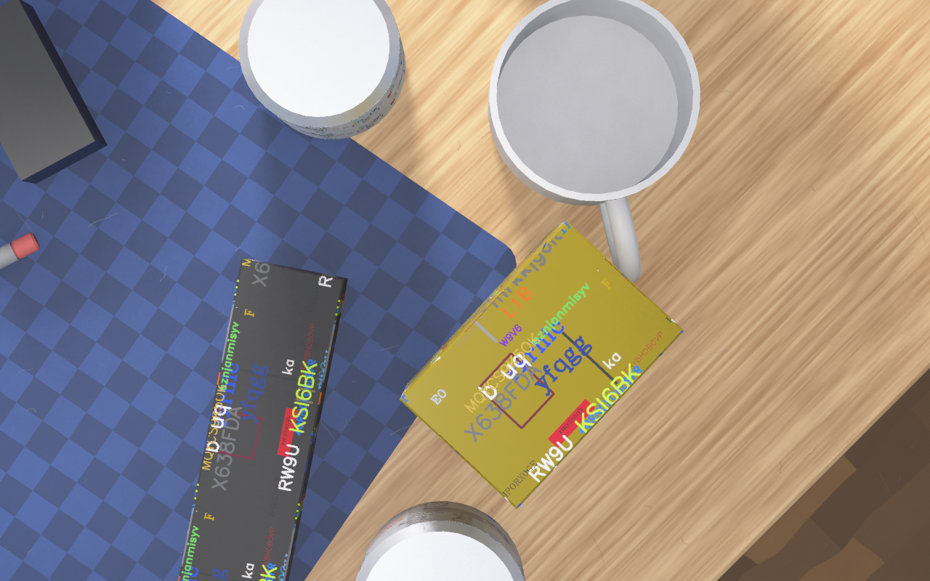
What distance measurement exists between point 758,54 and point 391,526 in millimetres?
270

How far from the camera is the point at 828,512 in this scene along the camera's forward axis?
6.792 ft

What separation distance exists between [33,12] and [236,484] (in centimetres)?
22.9

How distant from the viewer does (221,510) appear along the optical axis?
1.269 metres

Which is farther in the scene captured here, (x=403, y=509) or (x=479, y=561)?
(x=403, y=509)

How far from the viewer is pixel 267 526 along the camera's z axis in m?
1.269

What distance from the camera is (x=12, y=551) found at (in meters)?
1.310

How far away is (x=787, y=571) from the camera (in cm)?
207.1

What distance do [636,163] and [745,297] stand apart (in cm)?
7.8

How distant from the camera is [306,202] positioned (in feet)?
4.292

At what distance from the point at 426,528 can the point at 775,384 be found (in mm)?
198

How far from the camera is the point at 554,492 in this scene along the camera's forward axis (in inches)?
51.57

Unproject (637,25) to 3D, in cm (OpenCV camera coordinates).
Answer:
(7.6, -11.7, 128.3)

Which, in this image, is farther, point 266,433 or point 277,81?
point 266,433

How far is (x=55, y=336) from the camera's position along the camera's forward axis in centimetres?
130.9

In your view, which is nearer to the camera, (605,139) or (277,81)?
(277,81)

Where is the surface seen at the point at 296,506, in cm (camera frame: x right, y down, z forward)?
(-7.4, 9.4, 126.8)
